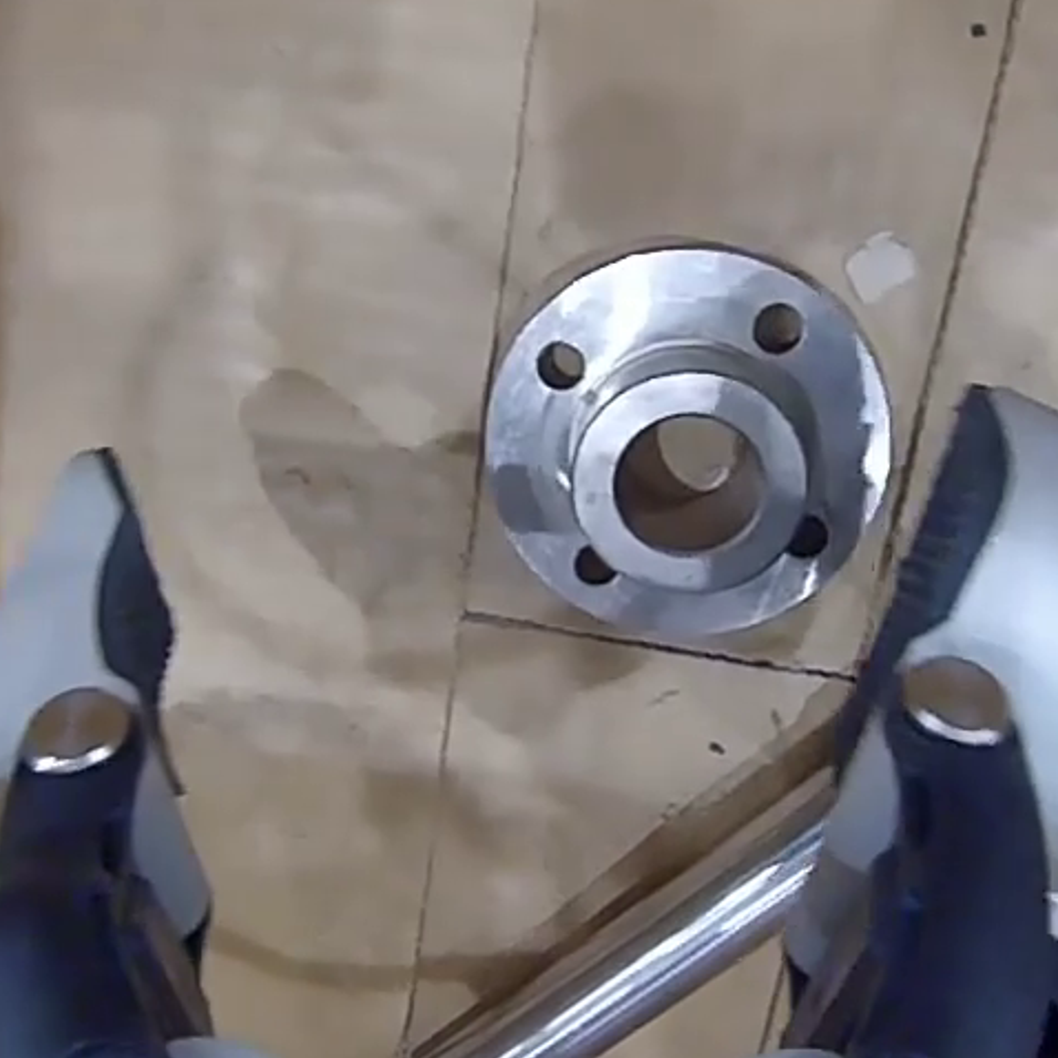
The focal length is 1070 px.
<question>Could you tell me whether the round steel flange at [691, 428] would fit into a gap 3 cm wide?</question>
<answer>no</answer>
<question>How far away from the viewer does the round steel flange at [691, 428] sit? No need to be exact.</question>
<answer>6 in</answer>
